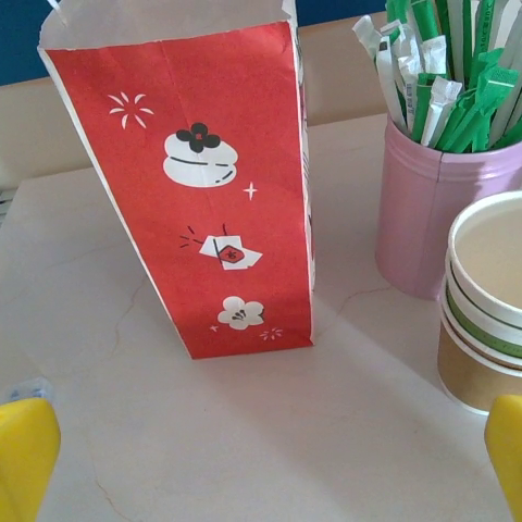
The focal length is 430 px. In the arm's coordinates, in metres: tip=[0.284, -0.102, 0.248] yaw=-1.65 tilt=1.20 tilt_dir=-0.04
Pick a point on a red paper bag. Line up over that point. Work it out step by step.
Red paper bag: at (182, 95)
Spot straight below the gripper: below the image
Error right in the image ≈ -0.038 m
Error up in the image ≈ 0.151 m
Image right, in the arm's axes = (cos(yaw), sin(yaw)) = (cos(-1.65), sin(-1.65)) = (-0.079, -0.997)
Image up, in the arm's axes = (-sin(yaw), cos(yaw)) = (0.997, -0.079)
Move = error right × image right + error up × image up = -0.038 × (-0.079, -0.997) + 0.151 × (0.997, -0.079) = (0.154, 0.026) m
New position = tip + move = (0.284, -0.102) + (0.154, 0.026) = (0.438, -0.076) m
Distance to move = √(0.154² + 0.026²) = 0.156 m
Lined up already (within 0.02 m)? 0.156 ≥ 0.02, so no
